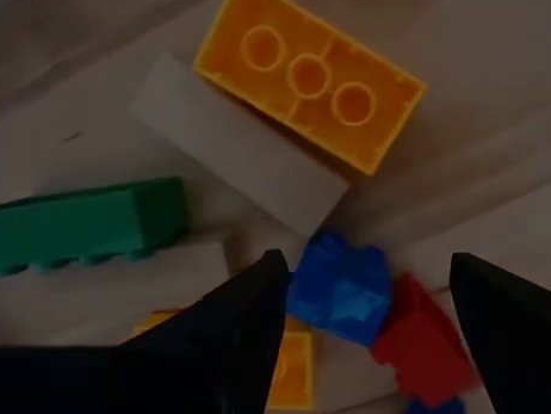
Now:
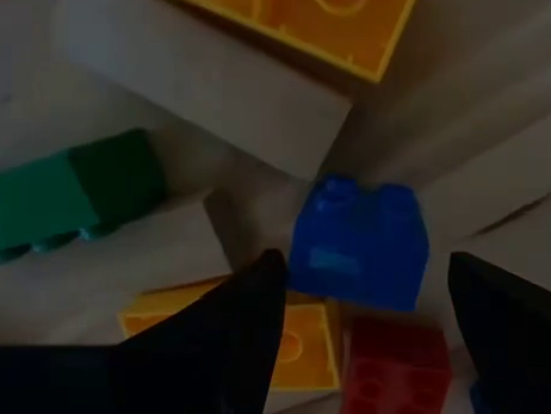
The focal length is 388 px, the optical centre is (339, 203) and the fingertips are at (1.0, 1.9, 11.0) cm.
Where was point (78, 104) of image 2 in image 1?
[130, 151]
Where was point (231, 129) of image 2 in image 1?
[256, 190]
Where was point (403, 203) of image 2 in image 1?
[377, 261]
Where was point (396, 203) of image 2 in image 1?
[372, 260]
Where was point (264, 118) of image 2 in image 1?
[282, 186]
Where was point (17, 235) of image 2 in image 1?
[68, 250]
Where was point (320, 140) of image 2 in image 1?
[322, 208]
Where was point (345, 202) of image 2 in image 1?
[335, 253]
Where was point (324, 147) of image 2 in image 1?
[325, 213]
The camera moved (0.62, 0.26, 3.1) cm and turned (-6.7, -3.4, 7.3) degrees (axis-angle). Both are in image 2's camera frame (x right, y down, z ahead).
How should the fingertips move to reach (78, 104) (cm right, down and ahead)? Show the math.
Match in image 1: (130, 151)
Lens distortion: small
With the camera's turn undone = (130, 151) rotated by (6.7, 3.4, -7.3) degrees = (148, 132)
Disparity in x = 148 - 78 = 70 px
Pixels from centre = 148 - 339 = -191 px
Depth = (focal length · move right - pixels from centre · move ahead) / disparity = (388 · 0.62 - (-191) · 3.1) / 70 = (240.56 - (-592.1)) / 70 = 832.66 / 70 = 11.9 cm
Right of the camera = (x - centre x) · depth / focal length = (78 - 339) · 11.9 / 388 = -8.0 cm
Down from the camera = (y - centre y) · depth / focal length = (104 - 203) · 11.9 / 388 = -3.0 cm
From the fingertips = (right, down, depth) - fingertips = (-8.0, -3.0, 11.9) - (1.0, 1.9, 11.0) = (-9.0, -4.9, 0.9) cm
If I closed now, would that point be between the fingertips? no
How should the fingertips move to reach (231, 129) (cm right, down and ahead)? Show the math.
Match in image 1: (256, 190)
Lens distortion: small
With the camera's turn undone = (256, 190) rotated by (6.7, 3.4, -7.3) degrees = (275, 154)
Disparity in x = 275 - 231 = 44 px
Pixels from centre = 275 - 339 = -64 px
Depth = (focal length · move right - pixels from centre · move ahead) / disparity = (388 · 0.62 - (-64) · 3.1) / 44 = (240.56 - (-198.4)) / 44 = 438.96 / 44 = 10.0 cm
Right of the camera = (x - centre x) · depth / focal length = (231 - 339) · 10.0 / 388 = -2.8 cm
Down from the camera = (y - centre y) · depth / focal length = (129 - 203) · 10.0 / 388 = -1.9 cm
From the fingertips = (right, down, depth) - fingertips = (-2.8, -1.9, 10.0) - (1.0, 1.9, 11.0) = (-3.8, -3.8, -1.0) cm
If I closed now, would that point be between the fingertips? no
